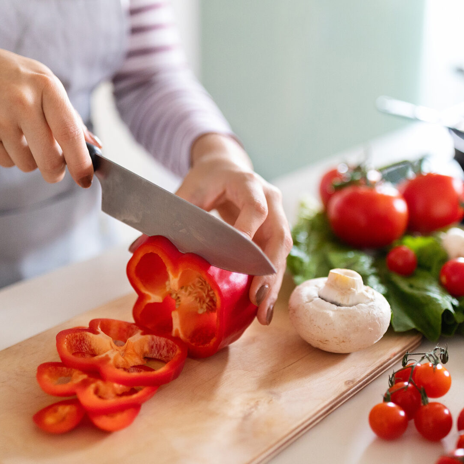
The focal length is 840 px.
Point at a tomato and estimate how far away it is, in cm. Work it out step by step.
Position in the image: (368, 215)
Opposite edges: (327, 214), (408, 216)
Apparent span = √((408 - 327)² + (216 - 214)²) = 81 px
Physical span ≈ 6.8 cm
Distance = focal length × physical span / apparent span = 840 × 6.8 / 81 = 70.5 cm
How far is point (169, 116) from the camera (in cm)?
77.4
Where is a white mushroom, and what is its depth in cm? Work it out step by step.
Position in the image: (339, 312)
Opposite edges: (288, 305), (389, 320)
Apparent span = √((389 - 288)² + (320 - 305)²) = 102 px
Physical span ≈ 6.7 cm
Distance = focal length × physical span / apparent span = 840 × 6.7 / 102 = 55.2 cm
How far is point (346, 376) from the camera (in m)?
0.55
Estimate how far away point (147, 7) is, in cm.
76.2
